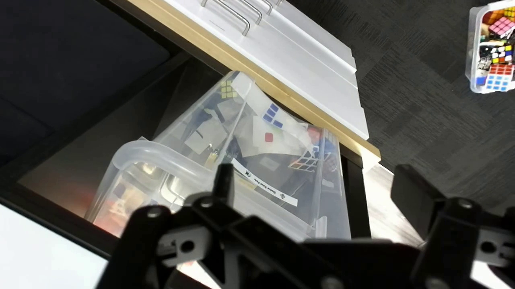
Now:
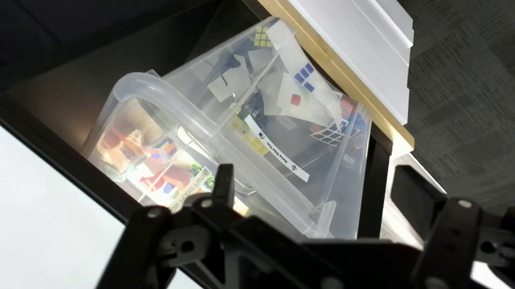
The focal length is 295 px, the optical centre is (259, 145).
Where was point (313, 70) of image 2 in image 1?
[278, 109]
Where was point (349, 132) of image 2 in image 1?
[322, 156]
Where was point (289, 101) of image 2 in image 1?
[264, 140]
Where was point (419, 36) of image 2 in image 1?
[360, 61]
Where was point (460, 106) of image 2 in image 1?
[411, 114]
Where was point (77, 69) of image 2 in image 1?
[73, 150]
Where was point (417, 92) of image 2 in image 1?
[372, 109]
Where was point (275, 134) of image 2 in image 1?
[259, 171]
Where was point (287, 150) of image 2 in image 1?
[273, 182]
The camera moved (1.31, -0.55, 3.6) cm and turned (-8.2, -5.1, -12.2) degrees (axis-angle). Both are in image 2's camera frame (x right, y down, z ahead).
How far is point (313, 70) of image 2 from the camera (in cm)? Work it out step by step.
Same point in image 1: (278, 109)
Lens distortion: small
Corrected for the turn = (278, 109) rotated by (8.2, 5.1, 12.2) degrees = (317, 73)
Shift in x = 317 − 313 = 4 px, too small to triangulate
Depth ≈ 46.1 cm
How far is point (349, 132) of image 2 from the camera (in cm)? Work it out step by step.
Same point in image 1: (322, 156)
Lens distortion: small
Corrected for the turn = (322, 156) rotated by (8.2, 5.1, 12.2) degrees = (351, 130)
Shift in x = 351 − 349 = 2 px, too small to triangulate
Depth ≈ 42.2 cm
